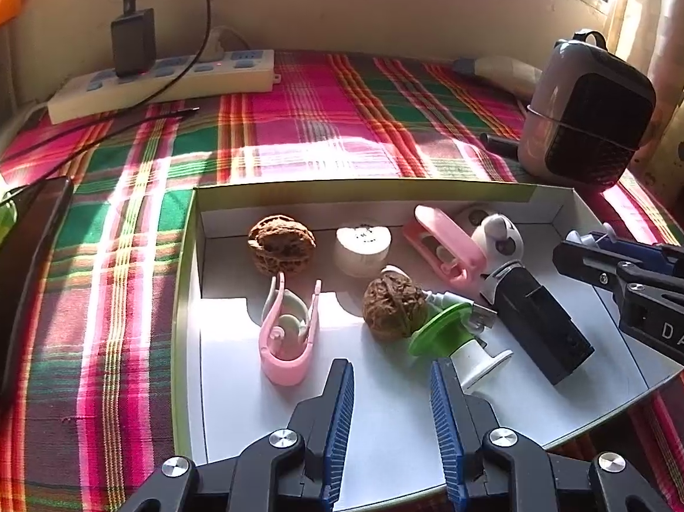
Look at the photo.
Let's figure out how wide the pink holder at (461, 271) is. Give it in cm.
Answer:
2.6 cm
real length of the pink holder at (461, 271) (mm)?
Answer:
47 mm
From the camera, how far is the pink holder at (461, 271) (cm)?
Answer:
19.1 cm
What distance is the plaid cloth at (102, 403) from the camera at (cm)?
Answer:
11.1 cm
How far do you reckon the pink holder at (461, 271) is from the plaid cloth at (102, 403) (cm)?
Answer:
18.8 cm
